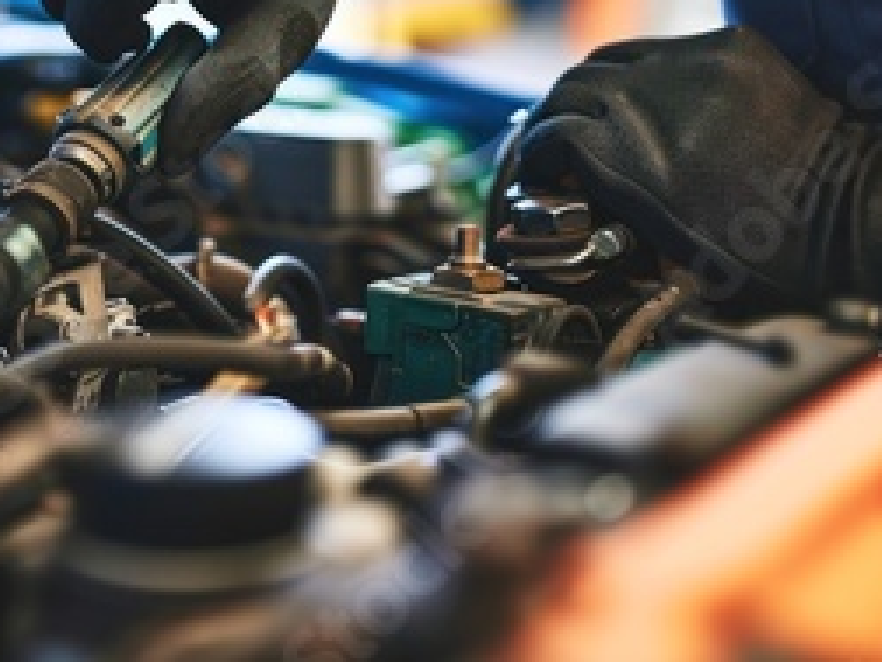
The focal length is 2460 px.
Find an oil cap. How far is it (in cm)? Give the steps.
Position in the image: (201, 478)
Opposite edges: (75, 499), (316, 453)
Apparent span = sqrt((316 - 75)**2 + (499 - 453)**2) = 245 px
Real span ~ 6.8 cm
Depth = focal length * real span / apparent span = 2460 * 6.8 / 245 = 68.3 cm
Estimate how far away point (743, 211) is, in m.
1.13
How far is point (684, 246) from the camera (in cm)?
113.6
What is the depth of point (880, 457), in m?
0.69
